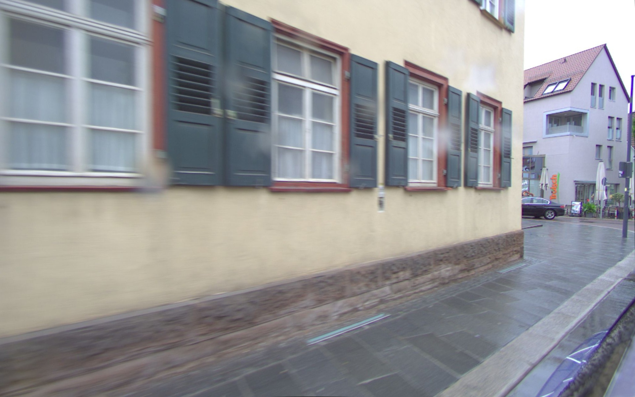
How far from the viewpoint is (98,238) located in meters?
2.24

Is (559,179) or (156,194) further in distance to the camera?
(559,179)

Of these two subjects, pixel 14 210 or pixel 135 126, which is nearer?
pixel 14 210

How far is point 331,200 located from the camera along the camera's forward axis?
3.60m

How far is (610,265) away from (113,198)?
29.2 ft

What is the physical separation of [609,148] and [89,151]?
4381 centimetres

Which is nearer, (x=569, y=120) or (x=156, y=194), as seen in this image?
(x=156, y=194)

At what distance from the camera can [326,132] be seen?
3.78 meters

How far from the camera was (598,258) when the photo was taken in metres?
7.56

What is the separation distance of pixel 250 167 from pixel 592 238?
1330cm

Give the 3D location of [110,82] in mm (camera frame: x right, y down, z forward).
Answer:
(-1469, -781, 2375)

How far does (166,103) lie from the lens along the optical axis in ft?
8.23

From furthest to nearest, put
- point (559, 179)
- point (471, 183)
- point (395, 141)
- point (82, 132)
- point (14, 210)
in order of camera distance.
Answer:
point (559, 179) > point (471, 183) > point (395, 141) > point (82, 132) > point (14, 210)

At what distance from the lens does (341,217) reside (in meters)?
3.75

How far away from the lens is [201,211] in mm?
2710

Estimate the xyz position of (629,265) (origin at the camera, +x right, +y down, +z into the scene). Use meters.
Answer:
(6.84, 1.47, 7.10)

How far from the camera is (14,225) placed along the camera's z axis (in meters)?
1.99

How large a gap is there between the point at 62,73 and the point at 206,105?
0.95 metres

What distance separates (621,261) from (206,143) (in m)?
9.34

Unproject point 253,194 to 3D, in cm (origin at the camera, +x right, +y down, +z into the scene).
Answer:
(-55, 0, 304)

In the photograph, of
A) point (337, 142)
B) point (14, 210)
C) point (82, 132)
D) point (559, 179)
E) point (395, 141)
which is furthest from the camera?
point (559, 179)

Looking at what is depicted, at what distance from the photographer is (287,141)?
343cm

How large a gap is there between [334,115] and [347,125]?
0.20 meters
